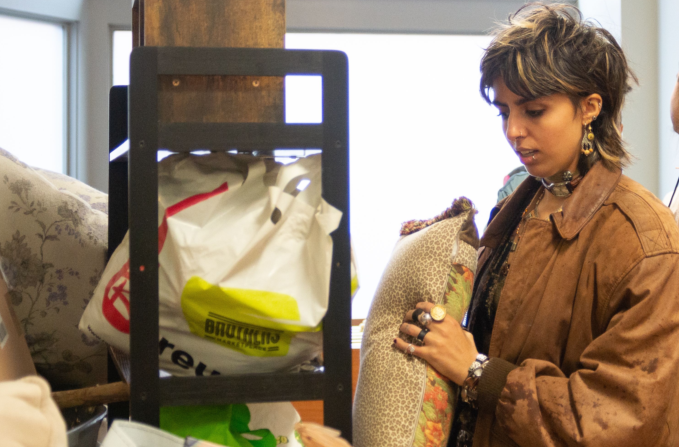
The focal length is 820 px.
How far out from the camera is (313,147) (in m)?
0.93

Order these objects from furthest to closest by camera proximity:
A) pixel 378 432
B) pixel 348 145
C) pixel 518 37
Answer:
pixel 518 37, pixel 378 432, pixel 348 145

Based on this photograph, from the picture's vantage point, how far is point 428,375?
1.12 metres

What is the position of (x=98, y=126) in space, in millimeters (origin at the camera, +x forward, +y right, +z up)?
(4737, -1349, 542)

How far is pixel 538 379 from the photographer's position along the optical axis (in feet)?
3.67

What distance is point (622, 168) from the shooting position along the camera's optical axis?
4.16 feet

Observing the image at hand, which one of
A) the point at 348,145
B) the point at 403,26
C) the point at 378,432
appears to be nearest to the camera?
the point at 348,145

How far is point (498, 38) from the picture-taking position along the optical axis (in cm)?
130

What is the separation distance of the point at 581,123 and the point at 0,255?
3.18 ft

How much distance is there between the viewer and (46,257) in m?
1.38

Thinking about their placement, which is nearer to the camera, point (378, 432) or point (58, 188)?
point (378, 432)

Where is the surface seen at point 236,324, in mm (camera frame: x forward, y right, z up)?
(884, -110, -108)

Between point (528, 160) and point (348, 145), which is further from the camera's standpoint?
point (528, 160)

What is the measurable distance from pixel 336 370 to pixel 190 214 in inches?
9.3

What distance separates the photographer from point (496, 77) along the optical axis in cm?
131

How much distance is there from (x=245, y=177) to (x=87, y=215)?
557 mm

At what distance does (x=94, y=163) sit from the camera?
4714 millimetres

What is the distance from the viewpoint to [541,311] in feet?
3.94

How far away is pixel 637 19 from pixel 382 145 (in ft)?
5.12

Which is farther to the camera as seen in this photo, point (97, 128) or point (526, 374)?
point (97, 128)

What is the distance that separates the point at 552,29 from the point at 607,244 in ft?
1.17

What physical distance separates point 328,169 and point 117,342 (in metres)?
0.34

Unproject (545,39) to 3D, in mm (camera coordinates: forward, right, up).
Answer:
(1257, 321, 287)
